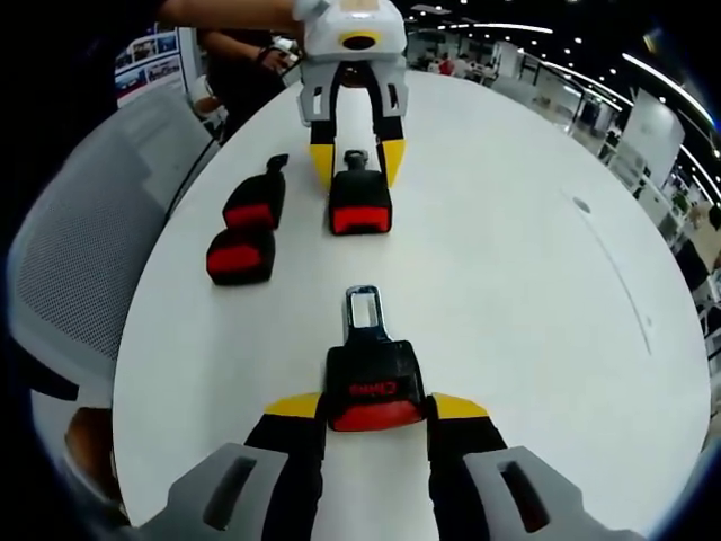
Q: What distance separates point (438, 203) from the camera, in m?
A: 0.236 m.
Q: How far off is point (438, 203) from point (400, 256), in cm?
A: 8.8 cm.
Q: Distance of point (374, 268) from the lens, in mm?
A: 187 mm.
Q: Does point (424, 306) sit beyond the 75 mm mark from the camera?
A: Yep.
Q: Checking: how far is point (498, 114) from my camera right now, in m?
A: 0.528 m.
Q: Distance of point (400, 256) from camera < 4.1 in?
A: Nope.
